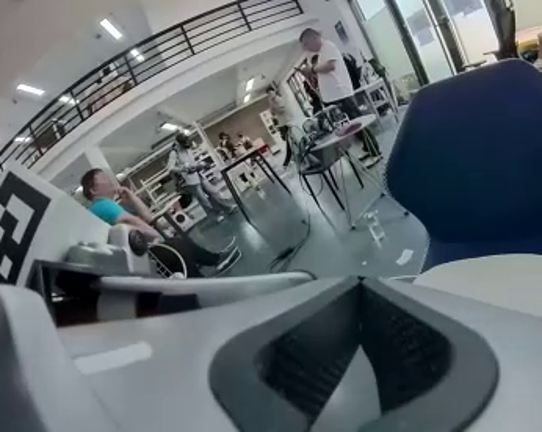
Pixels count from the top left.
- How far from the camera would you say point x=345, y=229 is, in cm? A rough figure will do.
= 160
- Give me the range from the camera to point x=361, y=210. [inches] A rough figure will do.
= 65
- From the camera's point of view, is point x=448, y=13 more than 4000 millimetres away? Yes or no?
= No.
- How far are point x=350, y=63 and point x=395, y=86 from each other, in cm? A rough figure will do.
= 93
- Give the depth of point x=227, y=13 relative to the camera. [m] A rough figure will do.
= 3.80
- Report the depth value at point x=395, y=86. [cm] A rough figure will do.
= 329
